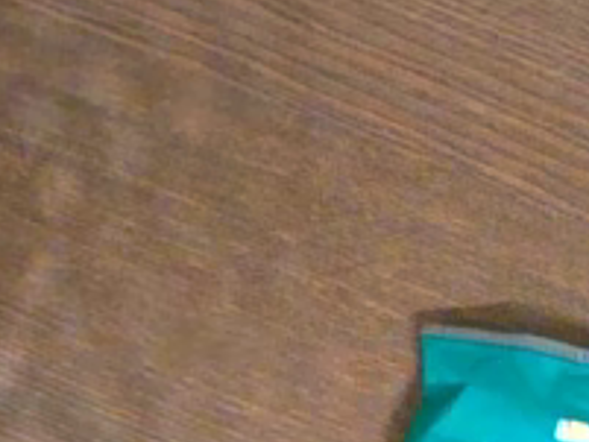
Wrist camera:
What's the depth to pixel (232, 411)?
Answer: 33.7 centimeters
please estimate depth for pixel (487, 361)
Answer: 31.5 centimeters
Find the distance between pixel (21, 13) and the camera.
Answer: 36.8 centimeters
